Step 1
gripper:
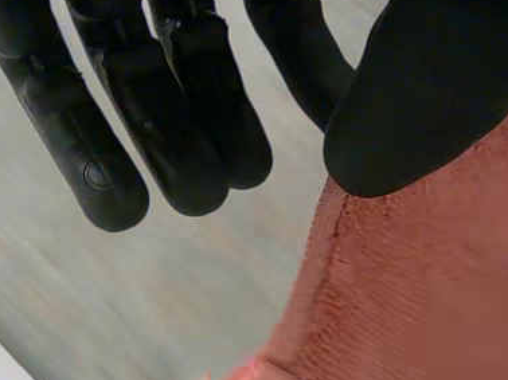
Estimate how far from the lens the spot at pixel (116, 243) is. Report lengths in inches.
The scene depth at the spot at pixel (116, 243) is 23.6 in.
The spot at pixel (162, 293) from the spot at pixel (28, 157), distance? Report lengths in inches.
A straight line from the spot at pixel (162, 293) to the spot at pixel (28, 157) would be 8.9 in long.
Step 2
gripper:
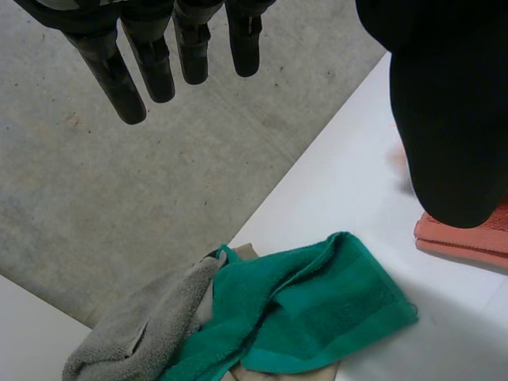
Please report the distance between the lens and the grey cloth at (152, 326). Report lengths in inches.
From the viewpoint of this photo, the grey cloth at (152, 326) is 14.2 in away.
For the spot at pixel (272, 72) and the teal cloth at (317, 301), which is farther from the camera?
Between the spot at pixel (272, 72) and the teal cloth at (317, 301), the object deeper in the scene is the spot at pixel (272, 72).
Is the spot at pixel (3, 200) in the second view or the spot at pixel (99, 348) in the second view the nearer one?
For the spot at pixel (3, 200) in the second view versus the spot at pixel (99, 348) in the second view, closer to the camera is the spot at pixel (99, 348) in the second view.
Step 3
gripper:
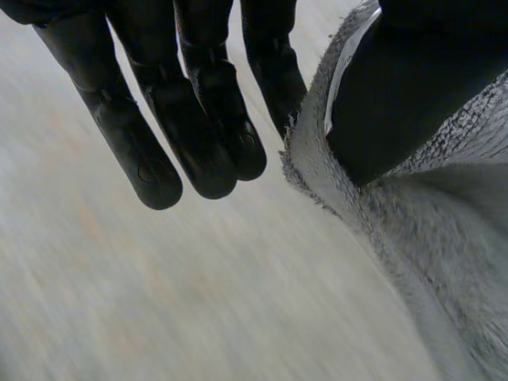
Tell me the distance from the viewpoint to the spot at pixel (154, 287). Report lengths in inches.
The range from the camera to the spot at pixel (154, 287) is 21.5 in.
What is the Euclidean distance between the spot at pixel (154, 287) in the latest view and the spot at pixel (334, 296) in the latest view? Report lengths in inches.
As the crow flies, the spot at pixel (154, 287) in the latest view to the spot at pixel (334, 296) in the latest view is 10.9 in.
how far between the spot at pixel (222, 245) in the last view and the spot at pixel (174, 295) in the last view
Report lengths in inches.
The estimated distance from the spot at pixel (174, 295) in the last view to the spot at pixel (222, 245) in the last view is 4.1 in.
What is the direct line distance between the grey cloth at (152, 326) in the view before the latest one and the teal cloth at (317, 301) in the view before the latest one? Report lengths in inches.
Going straight from the grey cloth at (152, 326) in the view before the latest one to the teal cloth at (317, 301) in the view before the latest one covers 7.7 in.
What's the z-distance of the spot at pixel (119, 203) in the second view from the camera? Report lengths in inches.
From the look of it, the spot at pixel (119, 203) in the second view is 25.6 in from the camera.
